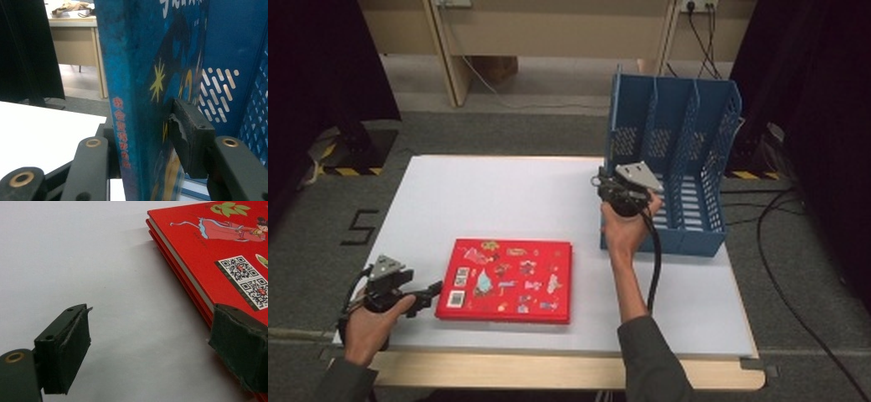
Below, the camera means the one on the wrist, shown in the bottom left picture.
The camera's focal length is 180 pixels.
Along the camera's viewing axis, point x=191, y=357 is 12.3 centimeters out.
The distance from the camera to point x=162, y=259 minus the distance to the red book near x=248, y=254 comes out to 3.4 centimeters.
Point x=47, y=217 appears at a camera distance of 18.5 centimeters.
